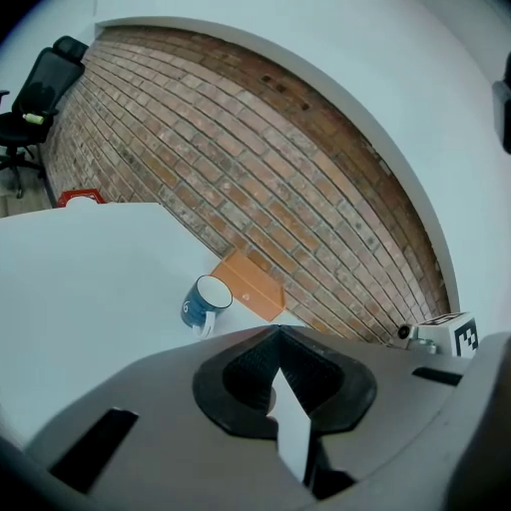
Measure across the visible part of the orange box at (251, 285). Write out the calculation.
Real span ≈ 22.8 cm
Opposite edges: (222, 261), (281, 310)
Span in the image = √((281 − 222)² + (310 − 261)²) = 77 px
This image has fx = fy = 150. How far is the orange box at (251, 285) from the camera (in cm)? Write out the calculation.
Depth = focal length × real span ÷ span in the image = 150 × 22.8 ÷ 77 = 44.4 cm
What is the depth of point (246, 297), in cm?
42.0
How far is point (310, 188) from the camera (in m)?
0.479
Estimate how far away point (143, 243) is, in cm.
30.3
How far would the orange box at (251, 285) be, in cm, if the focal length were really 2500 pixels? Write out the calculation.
Depth = focal length × real span ÷ span in the image = 2500 × 22.8 ÷ 77 = 740.3 cm
